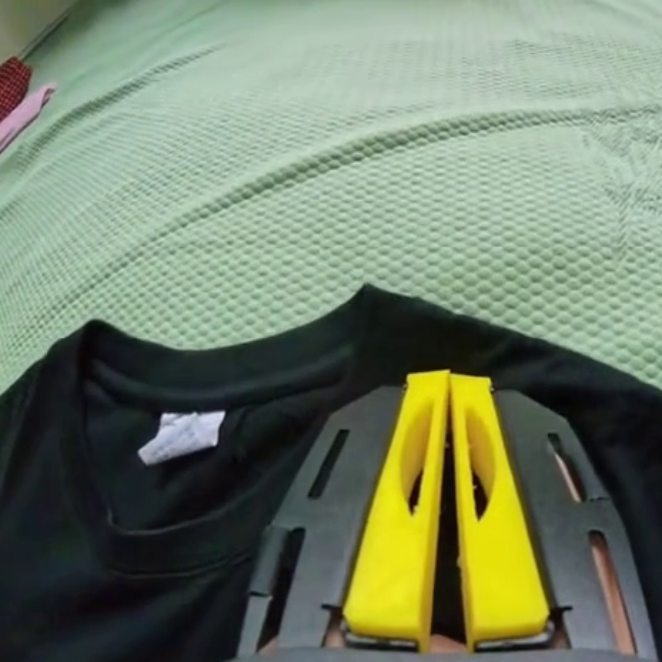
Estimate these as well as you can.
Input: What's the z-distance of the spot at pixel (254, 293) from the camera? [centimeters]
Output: about 22.8 cm
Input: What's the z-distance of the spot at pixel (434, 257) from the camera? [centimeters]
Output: about 20.5 cm
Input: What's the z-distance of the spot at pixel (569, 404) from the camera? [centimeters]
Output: about 14.3 cm
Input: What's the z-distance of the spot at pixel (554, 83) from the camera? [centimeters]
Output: about 26.2 cm
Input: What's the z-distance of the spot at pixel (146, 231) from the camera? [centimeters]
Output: about 28.5 cm
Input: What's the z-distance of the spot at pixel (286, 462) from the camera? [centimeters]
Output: about 17.1 cm
